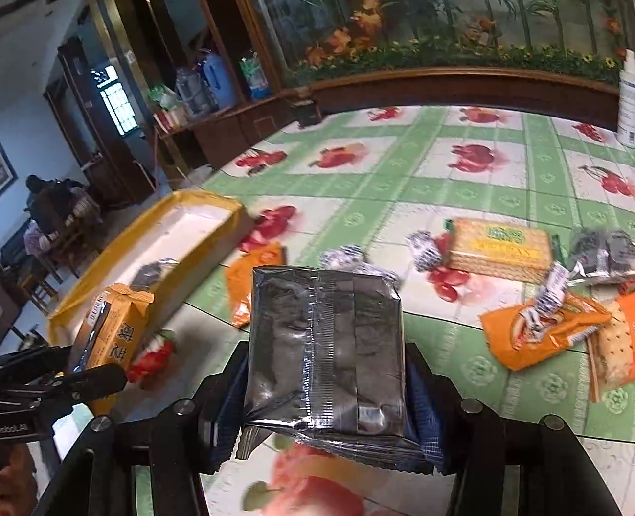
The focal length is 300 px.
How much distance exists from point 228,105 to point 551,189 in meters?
1.713

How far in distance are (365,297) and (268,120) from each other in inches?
61.94

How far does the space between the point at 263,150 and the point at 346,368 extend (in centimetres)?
57.0

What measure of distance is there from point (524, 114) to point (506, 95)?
66.8 cm

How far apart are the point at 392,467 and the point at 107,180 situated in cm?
443.7

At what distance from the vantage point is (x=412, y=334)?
19.3cm

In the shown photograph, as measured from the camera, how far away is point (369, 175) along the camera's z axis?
376 millimetres

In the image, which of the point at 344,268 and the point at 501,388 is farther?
the point at 344,268

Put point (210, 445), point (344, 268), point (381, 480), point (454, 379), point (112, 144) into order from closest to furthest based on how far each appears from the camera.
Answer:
point (210, 445) → point (381, 480) → point (454, 379) → point (344, 268) → point (112, 144)

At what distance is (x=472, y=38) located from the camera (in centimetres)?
84.2

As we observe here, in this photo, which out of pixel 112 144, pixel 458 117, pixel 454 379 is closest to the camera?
pixel 454 379

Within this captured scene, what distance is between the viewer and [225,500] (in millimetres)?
137

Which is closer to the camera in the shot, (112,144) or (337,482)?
(337,482)

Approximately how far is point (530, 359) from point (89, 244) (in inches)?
146.40

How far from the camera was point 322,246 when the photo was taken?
295mm

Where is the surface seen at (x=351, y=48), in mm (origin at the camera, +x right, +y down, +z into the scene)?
(141, -935, 1100)

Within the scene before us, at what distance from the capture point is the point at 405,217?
0.951 ft

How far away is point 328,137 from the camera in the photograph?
0.539m

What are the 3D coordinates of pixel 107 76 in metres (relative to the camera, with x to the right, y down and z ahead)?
(-3.620, -3.153, 3.522)

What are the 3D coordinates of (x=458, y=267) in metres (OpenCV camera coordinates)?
(0.109, 0.007, 0.217)

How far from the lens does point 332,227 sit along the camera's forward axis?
0.314m

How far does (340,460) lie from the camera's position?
144 millimetres

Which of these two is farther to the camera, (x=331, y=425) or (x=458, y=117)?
(x=458, y=117)
